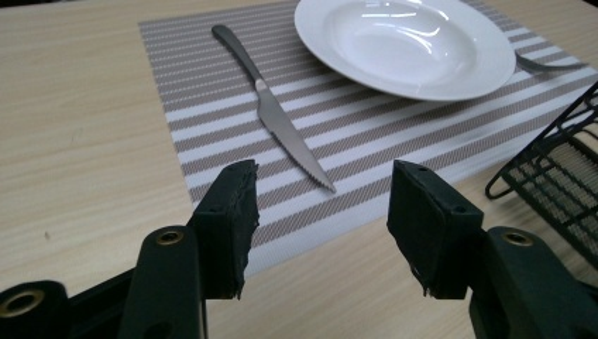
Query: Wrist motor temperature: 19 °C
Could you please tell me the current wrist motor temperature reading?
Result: 19 °C
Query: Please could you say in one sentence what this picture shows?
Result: It shows a robot gripper's view of a table setting with a white plate and cutlery on a striped placemat, beside a black wire mesh item.
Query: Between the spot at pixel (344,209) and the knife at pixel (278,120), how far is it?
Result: about 9 centimetres
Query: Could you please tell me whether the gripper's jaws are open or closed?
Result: They are open.
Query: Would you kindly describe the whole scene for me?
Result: A striped grey and white placemat lies on a light wooden table, with a white plate, a serrated knife and part of another metal utensil on it. A black wire mesh basket or rack is at the right edge. Two black gripper fingers reach in from the bottom of the view.
